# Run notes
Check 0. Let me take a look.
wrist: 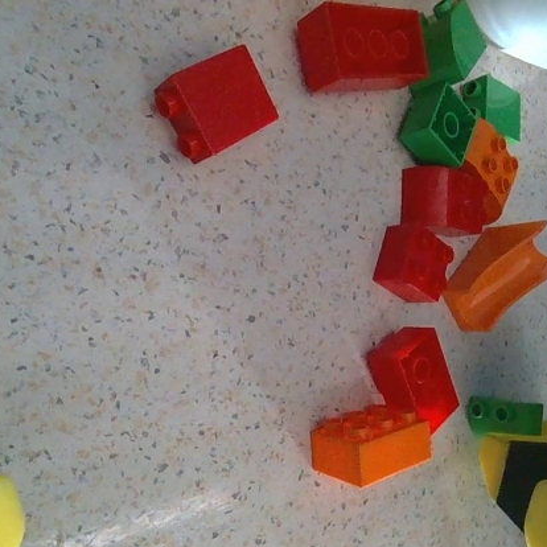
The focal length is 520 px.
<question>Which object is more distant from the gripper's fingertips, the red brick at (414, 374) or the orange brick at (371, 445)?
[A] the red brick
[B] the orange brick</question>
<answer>A</answer>
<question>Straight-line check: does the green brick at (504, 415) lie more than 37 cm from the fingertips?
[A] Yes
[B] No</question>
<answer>B</answer>
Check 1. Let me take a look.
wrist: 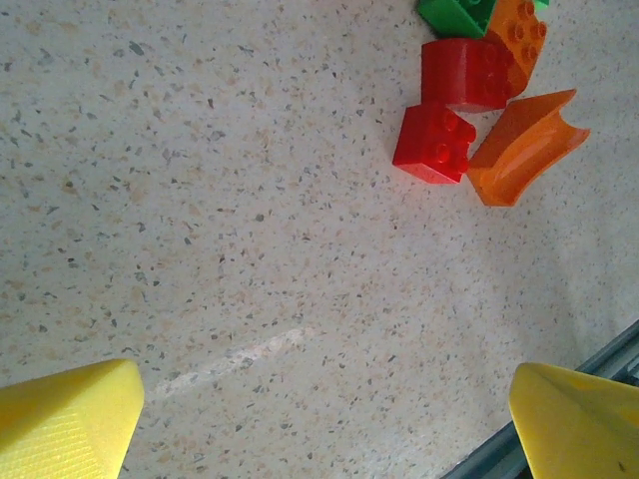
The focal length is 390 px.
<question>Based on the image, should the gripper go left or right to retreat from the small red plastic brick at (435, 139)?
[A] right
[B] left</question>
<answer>B</answer>
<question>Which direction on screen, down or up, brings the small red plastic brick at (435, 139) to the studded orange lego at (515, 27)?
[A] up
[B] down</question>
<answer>A</answer>
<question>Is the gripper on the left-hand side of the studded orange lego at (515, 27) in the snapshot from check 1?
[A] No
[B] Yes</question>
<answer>B</answer>
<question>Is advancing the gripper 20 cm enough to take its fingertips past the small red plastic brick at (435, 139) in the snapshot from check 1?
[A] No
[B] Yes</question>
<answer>B</answer>
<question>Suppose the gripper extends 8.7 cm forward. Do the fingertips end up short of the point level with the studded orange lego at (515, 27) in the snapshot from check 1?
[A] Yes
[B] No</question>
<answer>A</answer>
